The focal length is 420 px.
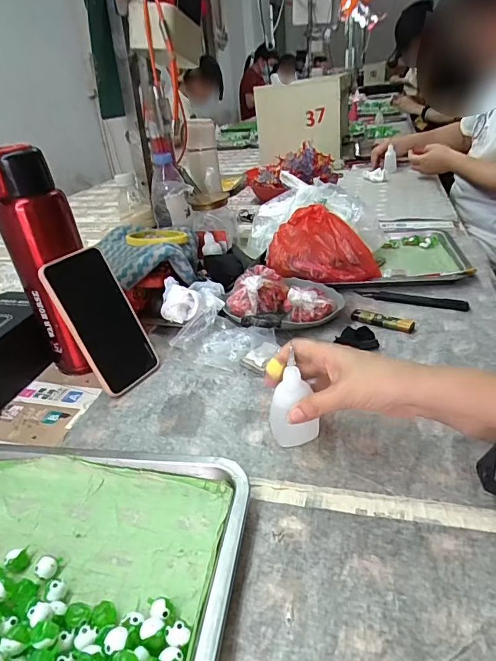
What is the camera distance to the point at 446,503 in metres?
0.326

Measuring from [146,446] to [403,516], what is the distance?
237 mm

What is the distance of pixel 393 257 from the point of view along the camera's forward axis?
714 millimetres

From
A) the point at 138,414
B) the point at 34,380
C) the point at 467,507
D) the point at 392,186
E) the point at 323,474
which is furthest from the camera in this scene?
the point at 392,186

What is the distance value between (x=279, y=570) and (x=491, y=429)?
0.629ft

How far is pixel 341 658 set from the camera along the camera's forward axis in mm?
250

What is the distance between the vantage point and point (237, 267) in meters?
0.659

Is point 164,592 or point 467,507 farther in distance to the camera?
point 467,507

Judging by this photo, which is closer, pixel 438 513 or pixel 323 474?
pixel 438 513

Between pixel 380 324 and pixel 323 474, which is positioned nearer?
pixel 323 474

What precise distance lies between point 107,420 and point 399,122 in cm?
204.1

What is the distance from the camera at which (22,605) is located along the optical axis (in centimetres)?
28.4

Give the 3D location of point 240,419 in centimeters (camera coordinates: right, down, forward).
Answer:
(-0.8, 9.1, 43.2)

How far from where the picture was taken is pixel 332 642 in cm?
25.6

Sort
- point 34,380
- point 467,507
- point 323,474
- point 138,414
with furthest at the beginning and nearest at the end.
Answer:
1. point 34,380
2. point 138,414
3. point 323,474
4. point 467,507

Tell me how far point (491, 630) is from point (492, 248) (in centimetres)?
103.9

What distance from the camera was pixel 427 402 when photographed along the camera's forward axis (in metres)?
0.329

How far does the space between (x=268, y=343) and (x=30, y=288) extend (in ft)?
0.916

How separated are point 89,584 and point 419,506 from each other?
0.825 feet

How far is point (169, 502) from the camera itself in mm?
353

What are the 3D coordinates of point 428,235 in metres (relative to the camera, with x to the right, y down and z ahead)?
(0.316, -0.167, 0.743)

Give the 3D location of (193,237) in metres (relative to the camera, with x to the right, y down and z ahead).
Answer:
(-0.090, -0.155, 0.703)

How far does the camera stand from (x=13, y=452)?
1.311 feet
